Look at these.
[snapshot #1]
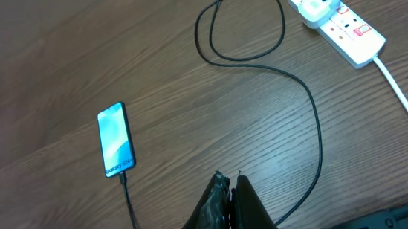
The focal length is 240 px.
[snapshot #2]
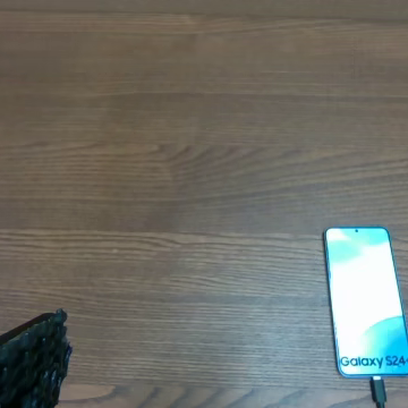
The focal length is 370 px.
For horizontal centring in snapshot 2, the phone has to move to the left.
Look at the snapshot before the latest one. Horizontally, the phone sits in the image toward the left.
